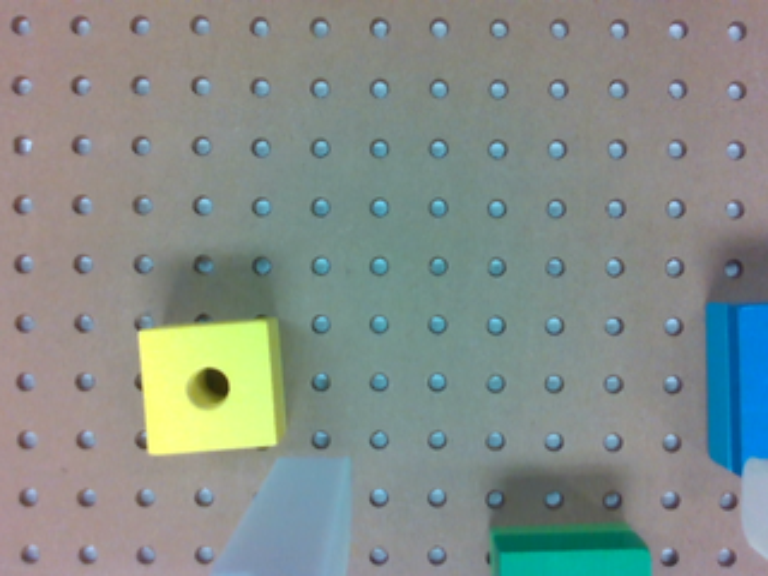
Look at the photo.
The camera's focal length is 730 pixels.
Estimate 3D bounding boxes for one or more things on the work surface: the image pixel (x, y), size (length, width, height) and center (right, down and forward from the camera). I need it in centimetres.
- yellow block: [214, 385]; [5.1, 4.8, 3.0]; [-6.6, 3.7, 29.5] cm

